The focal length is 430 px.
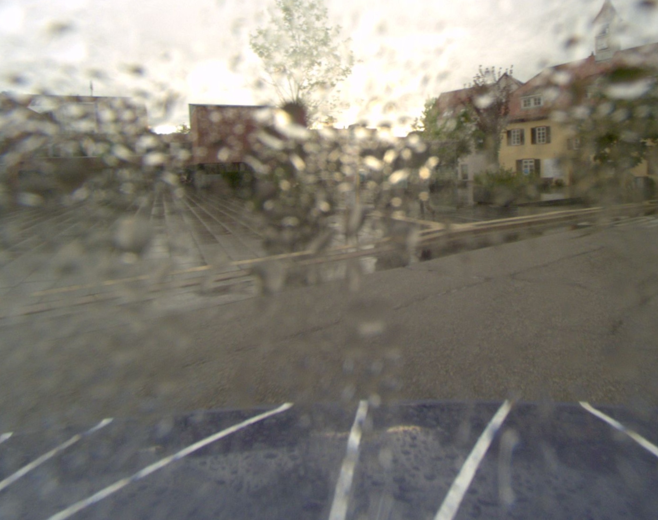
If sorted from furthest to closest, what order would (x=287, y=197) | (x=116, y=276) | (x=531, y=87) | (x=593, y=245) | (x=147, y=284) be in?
(x=531, y=87) → (x=287, y=197) → (x=593, y=245) → (x=116, y=276) → (x=147, y=284)

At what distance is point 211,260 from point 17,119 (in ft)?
166

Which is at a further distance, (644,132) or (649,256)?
(644,132)

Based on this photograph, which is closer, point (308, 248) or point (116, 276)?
point (116, 276)

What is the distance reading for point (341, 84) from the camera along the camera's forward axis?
13.1 meters

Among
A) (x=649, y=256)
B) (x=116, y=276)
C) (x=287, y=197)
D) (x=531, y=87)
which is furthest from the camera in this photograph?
(x=531, y=87)

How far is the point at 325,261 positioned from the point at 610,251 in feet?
22.0

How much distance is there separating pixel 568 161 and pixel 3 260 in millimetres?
39071

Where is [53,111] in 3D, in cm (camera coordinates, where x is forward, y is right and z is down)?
(6783, -4263, -2342)

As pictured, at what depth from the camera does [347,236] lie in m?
12.0

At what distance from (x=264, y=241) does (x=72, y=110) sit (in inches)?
2525

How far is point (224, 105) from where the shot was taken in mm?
49573

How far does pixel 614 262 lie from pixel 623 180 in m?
29.8

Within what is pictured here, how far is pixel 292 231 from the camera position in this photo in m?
12.3

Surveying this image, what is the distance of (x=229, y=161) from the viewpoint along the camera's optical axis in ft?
168

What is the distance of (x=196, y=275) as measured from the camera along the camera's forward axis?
8.12 m

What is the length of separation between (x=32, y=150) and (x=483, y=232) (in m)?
56.6

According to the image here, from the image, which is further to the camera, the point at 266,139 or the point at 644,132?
the point at 266,139

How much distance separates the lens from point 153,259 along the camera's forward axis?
9609mm

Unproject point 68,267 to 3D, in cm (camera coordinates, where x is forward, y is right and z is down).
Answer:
(903, -504, 7)

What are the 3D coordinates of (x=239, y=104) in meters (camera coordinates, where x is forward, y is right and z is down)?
(62.10, -13.12, -23.10)

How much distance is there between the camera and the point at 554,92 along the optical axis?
37.7 metres

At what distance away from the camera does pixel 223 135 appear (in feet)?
165
